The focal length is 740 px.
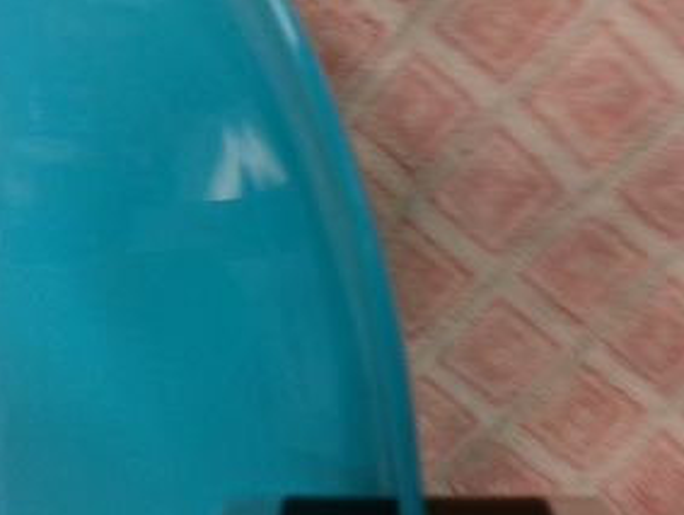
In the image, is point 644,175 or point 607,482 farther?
point 607,482

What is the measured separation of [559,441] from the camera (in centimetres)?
14.4

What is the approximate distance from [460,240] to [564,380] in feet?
0.112

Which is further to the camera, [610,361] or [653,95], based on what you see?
[610,361]

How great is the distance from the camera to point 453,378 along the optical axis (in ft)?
0.465

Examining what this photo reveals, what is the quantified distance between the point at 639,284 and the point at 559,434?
34mm

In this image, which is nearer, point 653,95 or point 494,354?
point 653,95

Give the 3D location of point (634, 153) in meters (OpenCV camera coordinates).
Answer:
(0.048, -0.017, 0.121)

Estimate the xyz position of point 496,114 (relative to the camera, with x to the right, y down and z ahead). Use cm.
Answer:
(2.6, -2.4, 12.4)

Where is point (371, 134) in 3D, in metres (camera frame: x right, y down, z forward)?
(0.005, -0.022, 0.131)

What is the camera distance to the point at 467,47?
4.80 inches

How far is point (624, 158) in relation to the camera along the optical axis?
122mm

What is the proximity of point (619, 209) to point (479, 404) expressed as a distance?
46mm

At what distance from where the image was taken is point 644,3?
0.368 feet

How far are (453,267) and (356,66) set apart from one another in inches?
1.56

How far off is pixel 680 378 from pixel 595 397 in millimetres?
15

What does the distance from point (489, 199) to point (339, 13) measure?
0.041 meters

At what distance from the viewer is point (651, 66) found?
115mm

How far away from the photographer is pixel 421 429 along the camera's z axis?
0.148 m

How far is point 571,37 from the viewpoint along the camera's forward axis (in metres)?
0.117

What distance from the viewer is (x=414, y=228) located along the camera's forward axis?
134mm
